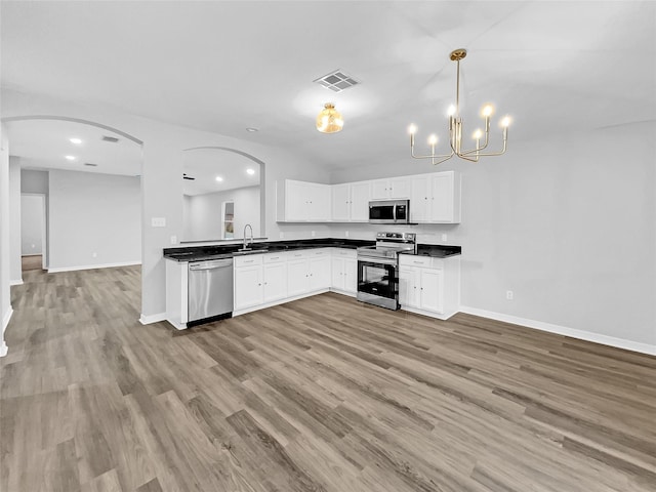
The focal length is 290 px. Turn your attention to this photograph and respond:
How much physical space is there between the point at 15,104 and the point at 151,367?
10.5 ft

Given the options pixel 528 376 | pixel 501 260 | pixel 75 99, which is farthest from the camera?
pixel 501 260

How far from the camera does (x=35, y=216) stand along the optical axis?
1067cm

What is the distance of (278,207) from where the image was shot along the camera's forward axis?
18.4 feet

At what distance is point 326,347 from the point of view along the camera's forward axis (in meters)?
3.33

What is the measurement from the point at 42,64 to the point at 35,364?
2.84m

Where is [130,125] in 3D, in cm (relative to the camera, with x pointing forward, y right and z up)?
(384, -260, 159)

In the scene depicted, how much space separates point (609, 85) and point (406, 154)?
109 inches

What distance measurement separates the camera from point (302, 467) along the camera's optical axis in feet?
5.61

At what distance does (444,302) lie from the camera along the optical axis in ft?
14.1

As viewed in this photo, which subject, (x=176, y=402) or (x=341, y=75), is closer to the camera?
(x=176, y=402)

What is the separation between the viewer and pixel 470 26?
2074 millimetres

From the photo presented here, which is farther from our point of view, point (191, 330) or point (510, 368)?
point (191, 330)

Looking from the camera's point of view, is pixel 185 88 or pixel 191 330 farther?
pixel 191 330

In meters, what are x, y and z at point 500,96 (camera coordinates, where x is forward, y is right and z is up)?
(3.09, 1.84, 1.59)

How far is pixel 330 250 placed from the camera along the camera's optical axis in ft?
19.2

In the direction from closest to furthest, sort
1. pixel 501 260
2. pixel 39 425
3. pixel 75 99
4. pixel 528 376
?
pixel 39 425, pixel 528 376, pixel 75 99, pixel 501 260

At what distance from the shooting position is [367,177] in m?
6.00

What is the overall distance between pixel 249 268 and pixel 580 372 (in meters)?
4.16

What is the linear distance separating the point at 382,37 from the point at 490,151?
3.01 meters

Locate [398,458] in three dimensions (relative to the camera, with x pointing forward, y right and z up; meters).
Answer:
(1.79, 0.43, -1.30)

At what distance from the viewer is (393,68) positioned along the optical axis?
2.64 metres

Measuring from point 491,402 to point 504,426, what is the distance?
0.29 metres
